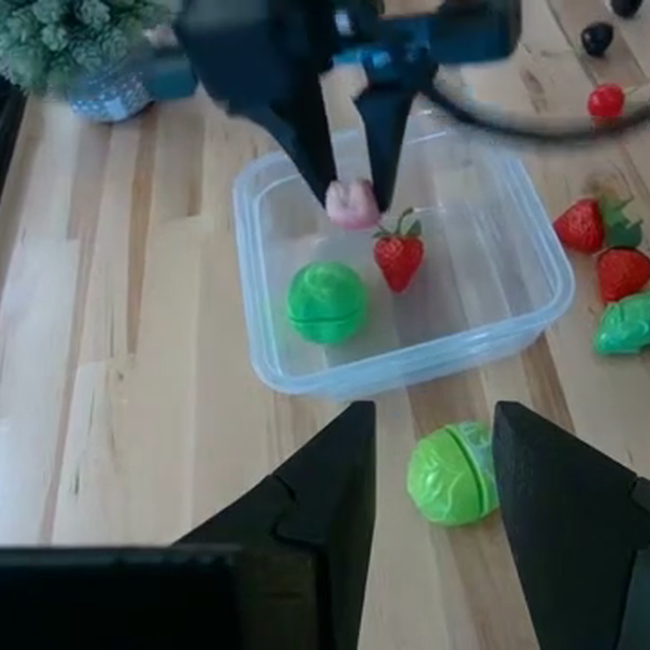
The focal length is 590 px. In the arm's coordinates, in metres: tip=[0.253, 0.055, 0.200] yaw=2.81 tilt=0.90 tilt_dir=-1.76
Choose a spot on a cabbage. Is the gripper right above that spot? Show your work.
Cabbage: at (446, 473)
Where the gripper would land: (494, 588)
Error right in the image ≈ -0.017 m
Error up in the image ≈ 0.049 m
Image right, in the arm's axes = (cos(yaw), sin(yaw)) = (cos(2.81), sin(2.81)) = (-0.946, 0.326)
Image up, in the arm's axes = (-sin(yaw), cos(yaw)) = (-0.326, -0.946)
Move = error right × image right + error up × image up = -0.017 × (-0.946, 0.326) + 0.049 × (-0.326, -0.946) = (0.000, -0.052) m
Goal = tip + move = (0.253, 0.055) + (0.000, -0.052) = (0.253, 0.003) m
Distance to move = √(0.000² + (-0.052)²) = 0.052 m
Lined up (within 0.02 m)? 0.052 ≥ 0.02, so no
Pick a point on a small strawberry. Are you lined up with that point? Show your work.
Small strawberry: at (398, 257)
Where the gripper would land: (494, 588)
Error right in the image ≈ -0.040 m
Error up in the image ≈ 0.186 m
Image right, in the arm's axes = (cos(yaw), sin(yaw)) = (cos(2.81), sin(2.81)) = (-0.946, 0.326)
Image up, in the arm's axes = (-sin(yaw), cos(yaw)) = (-0.326, -0.946)
Move = error right × image right + error up × image up = -0.040 × (-0.946, 0.326) + 0.186 × (-0.326, -0.946) = (-0.023, -0.189) m
Goal = tip + move = (0.253, 0.055) + (-0.023, -0.189) = (0.230, -0.134) m
Distance to move = √((-0.023)² + (-0.189)²) = 0.190 m
Lined up (within 0.02 m)? 0.190 ≥ 0.02, so no
